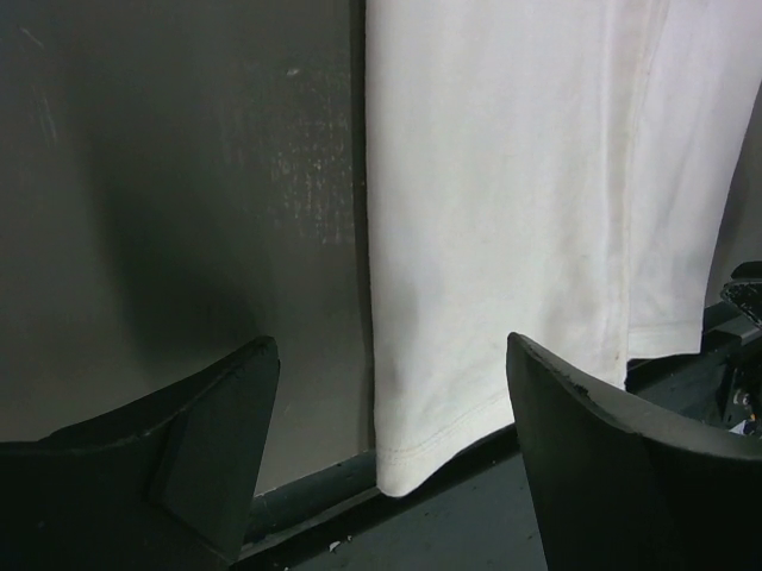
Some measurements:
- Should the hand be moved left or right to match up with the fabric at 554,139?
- Confirmed: right.
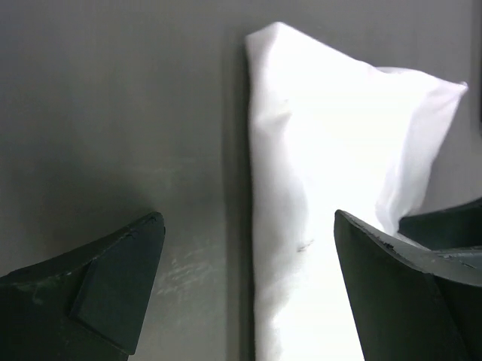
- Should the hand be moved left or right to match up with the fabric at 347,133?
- Confirmed: right.
